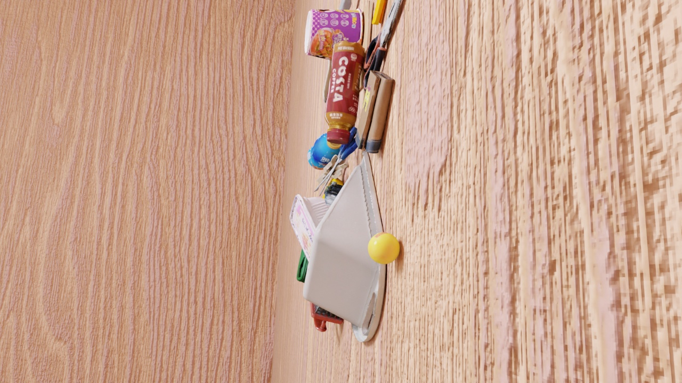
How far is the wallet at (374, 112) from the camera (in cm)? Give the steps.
Opposite edges: (382, 72), (365, 150)
Real size ≈ 12.3 cm
Size in pixels = √((382 - 365)² + (150 - 72)²) = 80 px
Focal length ≈ 490 px
Depth = focal length · real size / size in pixels = 490 · 12.3 / 80 = 75.3 cm
